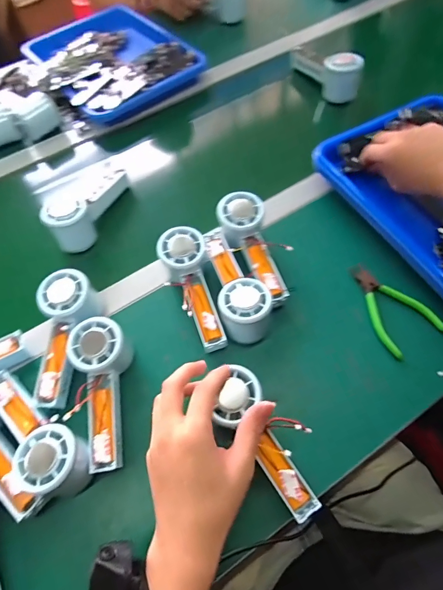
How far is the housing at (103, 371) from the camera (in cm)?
38.1
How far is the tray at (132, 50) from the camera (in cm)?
68.4
